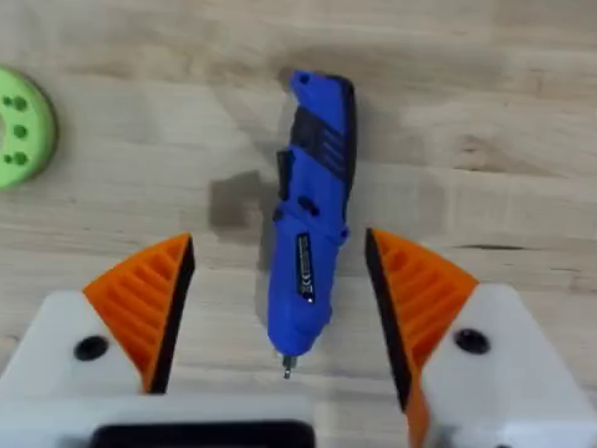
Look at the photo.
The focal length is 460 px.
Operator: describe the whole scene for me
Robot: The camera looks down at a light wooden surface with a blue and black power screwdriver lying on it. A gripper with white and orange fingers reaches in from the bottom, one finger on each side of the tool. A round green piece with small holes is partly visible at the left edge.
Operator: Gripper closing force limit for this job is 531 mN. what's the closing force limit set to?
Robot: The closing force limit is 531 mN.
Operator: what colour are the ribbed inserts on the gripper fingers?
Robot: The ribbed inserts are orange.
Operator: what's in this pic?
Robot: A handheld power tool lies on a wooden surface between two gripper fingers, with part of a round green object at the left edge.
Operator: For this image, determine the depth of the blue screwdriver located at (307, 237). (Unit: cm) Leave out the unit.
Robot: 30.8
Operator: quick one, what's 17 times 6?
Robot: It's 102.
